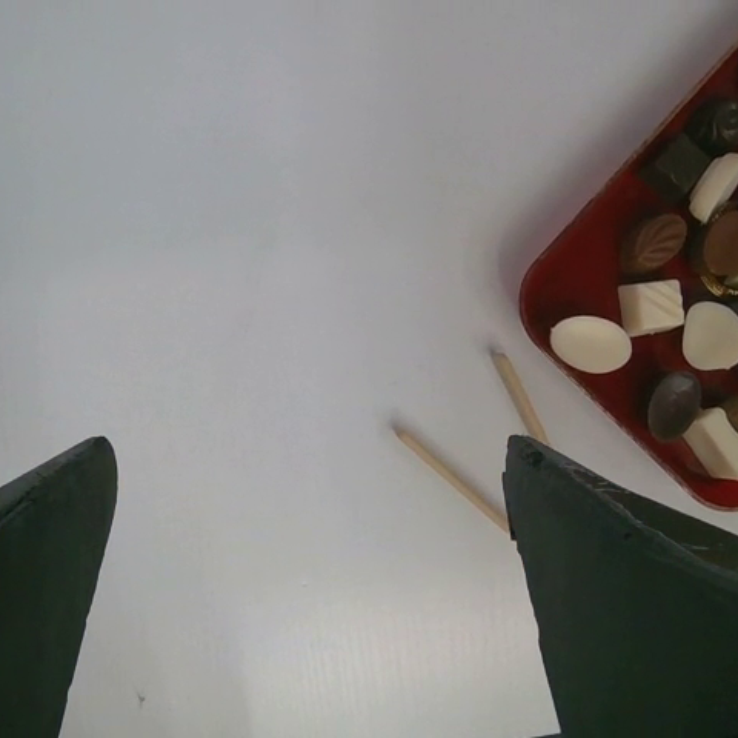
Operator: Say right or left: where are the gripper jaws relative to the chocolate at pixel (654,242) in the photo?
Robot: left
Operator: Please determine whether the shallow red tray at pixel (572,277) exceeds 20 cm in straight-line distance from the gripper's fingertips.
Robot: Yes.
